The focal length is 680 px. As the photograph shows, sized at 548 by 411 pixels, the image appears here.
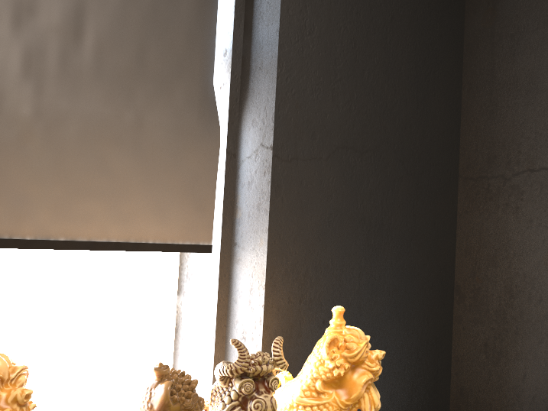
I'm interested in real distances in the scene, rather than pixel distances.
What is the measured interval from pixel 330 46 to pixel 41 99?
110 cm

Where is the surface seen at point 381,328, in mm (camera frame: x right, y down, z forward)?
(435, 499, 2776)

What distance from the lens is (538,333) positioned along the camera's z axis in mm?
2774

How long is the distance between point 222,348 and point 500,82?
65.3 inches

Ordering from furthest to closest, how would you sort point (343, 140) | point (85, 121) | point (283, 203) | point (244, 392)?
1. point (343, 140)
2. point (283, 203)
3. point (85, 121)
4. point (244, 392)

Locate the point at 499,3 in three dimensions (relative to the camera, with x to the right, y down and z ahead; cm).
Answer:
(100, -90, 299)

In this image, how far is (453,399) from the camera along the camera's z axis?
306 cm

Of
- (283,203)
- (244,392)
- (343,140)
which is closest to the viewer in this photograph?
(244,392)

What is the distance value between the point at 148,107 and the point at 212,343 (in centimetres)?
90

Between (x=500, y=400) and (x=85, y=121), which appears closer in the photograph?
(x=85, y=121)

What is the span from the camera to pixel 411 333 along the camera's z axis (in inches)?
114

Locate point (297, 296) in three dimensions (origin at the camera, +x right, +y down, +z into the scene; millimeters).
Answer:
(86, 333, 2484)

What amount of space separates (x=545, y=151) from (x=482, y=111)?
14.1 inches

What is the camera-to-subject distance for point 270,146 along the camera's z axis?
7.90 feet

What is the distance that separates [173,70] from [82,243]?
0.69 m

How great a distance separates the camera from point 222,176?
2.54 metres

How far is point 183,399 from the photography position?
1.64m

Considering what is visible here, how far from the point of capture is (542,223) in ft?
9.14

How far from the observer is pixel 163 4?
92.9 inches

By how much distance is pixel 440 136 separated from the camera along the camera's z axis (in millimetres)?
3020

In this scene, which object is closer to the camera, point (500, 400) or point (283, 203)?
point (283, 203)

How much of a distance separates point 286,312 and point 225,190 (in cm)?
50

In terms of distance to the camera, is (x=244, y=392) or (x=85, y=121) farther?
(x=85, y=121)
